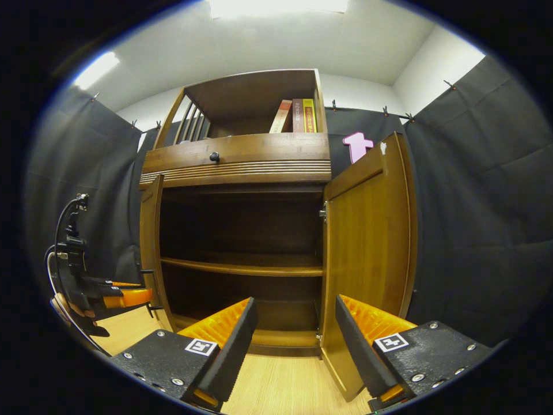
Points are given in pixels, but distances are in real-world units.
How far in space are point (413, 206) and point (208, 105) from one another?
3.447ft

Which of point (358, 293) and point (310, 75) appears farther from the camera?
point (310, 75)

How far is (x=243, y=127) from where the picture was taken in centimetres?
96.3

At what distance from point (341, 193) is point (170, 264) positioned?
55.6 cm

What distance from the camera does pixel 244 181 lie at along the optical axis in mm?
473

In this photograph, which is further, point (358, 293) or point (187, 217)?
point (187, 217)

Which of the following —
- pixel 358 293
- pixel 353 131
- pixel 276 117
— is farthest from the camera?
pixel 353 131

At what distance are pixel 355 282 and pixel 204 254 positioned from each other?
0.641 m

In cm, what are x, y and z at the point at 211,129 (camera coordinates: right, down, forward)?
(-40.0, -53.3, 98.8)

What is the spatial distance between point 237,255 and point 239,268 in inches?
8.83

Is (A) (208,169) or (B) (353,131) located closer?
(A) (208,169)

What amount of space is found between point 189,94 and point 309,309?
1339 millimetres

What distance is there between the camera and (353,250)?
10.68 inches

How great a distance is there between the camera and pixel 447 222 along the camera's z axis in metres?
0.670

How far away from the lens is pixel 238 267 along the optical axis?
1.675 feet

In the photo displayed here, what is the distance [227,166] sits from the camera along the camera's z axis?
481mm

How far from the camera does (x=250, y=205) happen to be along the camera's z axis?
0.912m

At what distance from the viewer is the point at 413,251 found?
129 mm

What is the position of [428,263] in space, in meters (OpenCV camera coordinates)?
(0.874, 0.364, 0.758)

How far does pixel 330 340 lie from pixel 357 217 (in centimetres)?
37.1

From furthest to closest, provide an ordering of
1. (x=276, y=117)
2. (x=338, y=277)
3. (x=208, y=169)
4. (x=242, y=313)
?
1. (x=276, y=117)
2. (x=208, y=169)
3. (x=338, y=277)
4. (x=242, y=313)

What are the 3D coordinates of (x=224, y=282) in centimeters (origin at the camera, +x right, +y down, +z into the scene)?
(-28.3, 45.4, 89.2)

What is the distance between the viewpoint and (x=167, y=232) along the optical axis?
658 millimetres
